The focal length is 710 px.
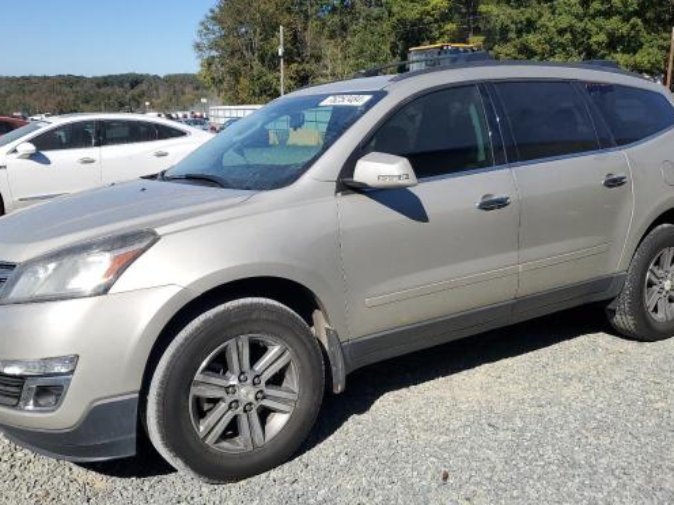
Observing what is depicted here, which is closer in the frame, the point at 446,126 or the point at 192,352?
the point at 192,352

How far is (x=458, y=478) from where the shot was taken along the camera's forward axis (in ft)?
10.1

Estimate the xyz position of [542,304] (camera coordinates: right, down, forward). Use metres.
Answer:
(1.19, 0.30, 4.10)

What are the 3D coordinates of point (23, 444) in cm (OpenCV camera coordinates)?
(-131, 80, 293)

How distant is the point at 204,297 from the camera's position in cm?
303

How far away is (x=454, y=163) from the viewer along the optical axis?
3730mm

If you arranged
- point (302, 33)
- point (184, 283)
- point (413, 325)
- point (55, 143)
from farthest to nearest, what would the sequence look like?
1. point (302, 33)
2. point (55, 143)
3. point (413, 325)
4. point (184, 283)

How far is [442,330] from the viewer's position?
12.2 feet

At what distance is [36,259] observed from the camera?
2.89m

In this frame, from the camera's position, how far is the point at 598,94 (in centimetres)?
448

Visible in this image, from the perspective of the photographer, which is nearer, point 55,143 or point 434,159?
point 434,159

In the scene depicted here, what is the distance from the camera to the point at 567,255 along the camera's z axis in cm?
410

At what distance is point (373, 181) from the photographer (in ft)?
10.5

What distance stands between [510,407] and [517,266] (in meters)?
0.76

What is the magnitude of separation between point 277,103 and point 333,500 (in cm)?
252

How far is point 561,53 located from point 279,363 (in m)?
52.2

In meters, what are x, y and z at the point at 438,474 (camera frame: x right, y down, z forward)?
(0.45, 0.99, 3.12)

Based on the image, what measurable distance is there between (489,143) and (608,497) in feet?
6.21

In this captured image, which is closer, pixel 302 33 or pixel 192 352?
pixel 192 352

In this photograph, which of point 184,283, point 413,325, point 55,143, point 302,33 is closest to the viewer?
point 184,283

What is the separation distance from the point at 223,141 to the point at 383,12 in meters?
75.4

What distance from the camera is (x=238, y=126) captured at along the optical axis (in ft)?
14.7

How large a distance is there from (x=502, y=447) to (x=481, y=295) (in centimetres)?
83
